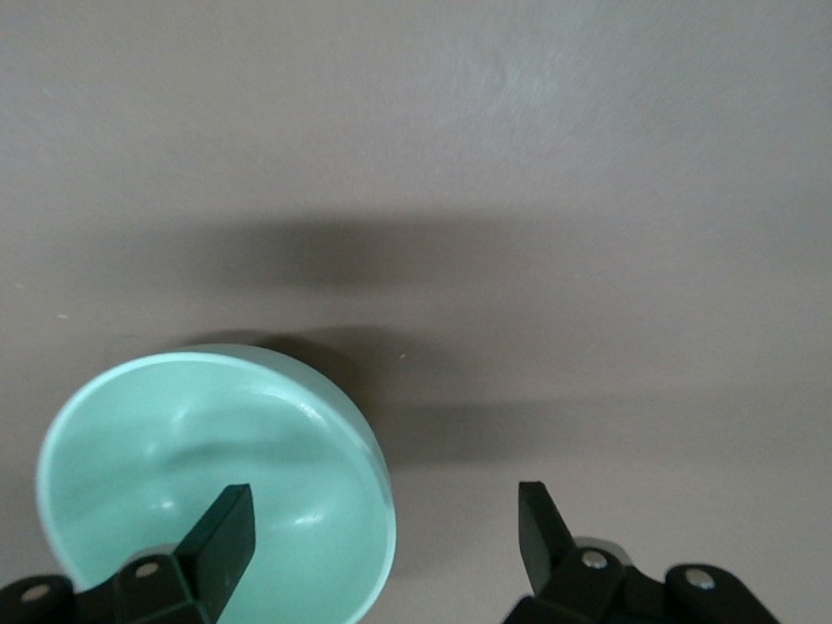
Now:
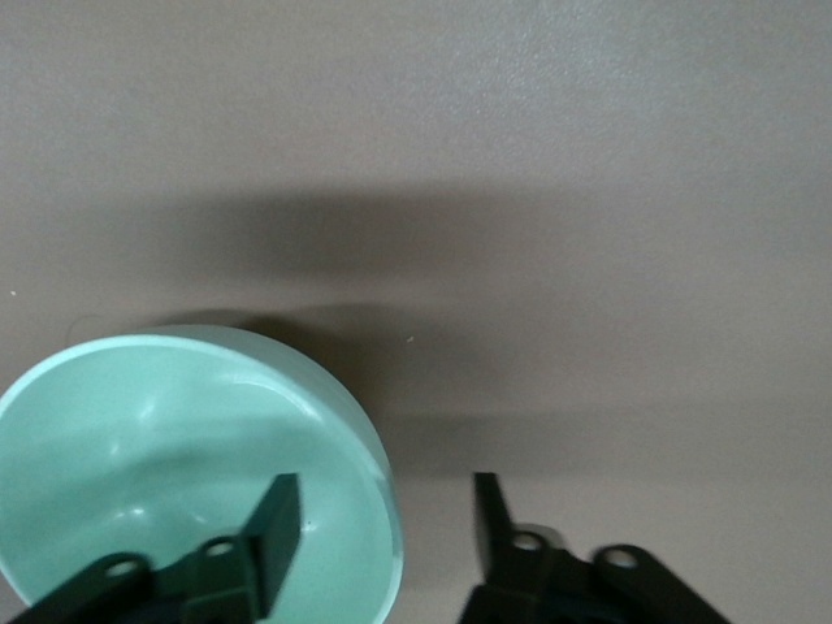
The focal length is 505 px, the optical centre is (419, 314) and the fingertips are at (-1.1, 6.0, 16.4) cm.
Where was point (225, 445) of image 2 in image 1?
[242, 445]
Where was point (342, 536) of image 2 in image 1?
[340, 526]
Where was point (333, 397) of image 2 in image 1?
[339, 403]
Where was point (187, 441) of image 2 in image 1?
[210, 442]
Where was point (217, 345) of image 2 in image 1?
[240, 359]
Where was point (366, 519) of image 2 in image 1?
[363, 510]
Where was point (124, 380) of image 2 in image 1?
[159, 390]
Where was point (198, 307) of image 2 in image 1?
[221, 328]
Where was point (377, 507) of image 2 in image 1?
[374, 500]
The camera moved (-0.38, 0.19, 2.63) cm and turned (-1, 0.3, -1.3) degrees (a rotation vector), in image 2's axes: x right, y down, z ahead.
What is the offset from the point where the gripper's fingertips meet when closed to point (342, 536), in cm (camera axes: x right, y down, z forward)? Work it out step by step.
Match in image 1: (340, 526)
Lens distortion: small
Without the rotation = (340, 526) rotated by (1, -0.3, 1.3) degrees = (333, 514)
Parallax in y = 514 - 536 = -22 px
Pixels from centre = 514 - 314 = 200 px
Depth = (focal length * move down - pixels from centre * move ahead) / parallax = (505 * 0.19 - 200 * 2.63) / (-22) = (95.95 - 526) / (-22) = -430.05 / (-22) = 19.5 cm
Right of the camera = (x - centre x) * depth / focal length = (342 - 419) * 19.5 / 505 = -3.0 cm
Down from the camera = (y - centre y) * depth / focal length = (536 - 314) * 19.5 / 505 = 8.6 cm
Offset = (right, down, depth) - fingertips = (-3.0, 8.6, 19.5) - (-1.1, 6.0, 16.4) = (-1.9, 2.6, 3.1) cm
If I closed now, would that point be between the fingertips? no
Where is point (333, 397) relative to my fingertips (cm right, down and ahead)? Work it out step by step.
Match in image 1: (339, 403)
Lens distortion: small
Without the rotation = (339, 403) rotated by (1, -0.3, 1.3) degrees = (335, 392)
Parallax in y = 392 - 397 = -5 px, too small to triangulate
Estimated depth ≈ 15.9 cm
Right of the camera = (x - centre x) * depth / focal length = (333 - 419) * 15.9 / 505 = -2.7 cm
Down from the camera = (y - centre y) * depth / focal length = (397 - 314) * 15.9 / 505 = 2.6 cm
Offset = (right, down, depth) - fingertips = (-2.7, 2.6, 15.9) - (-1.1, 6.0, 16.4) = (-1.6, -3.4, -0.5) cm
If I closed now, would that point be between the fingertips? no
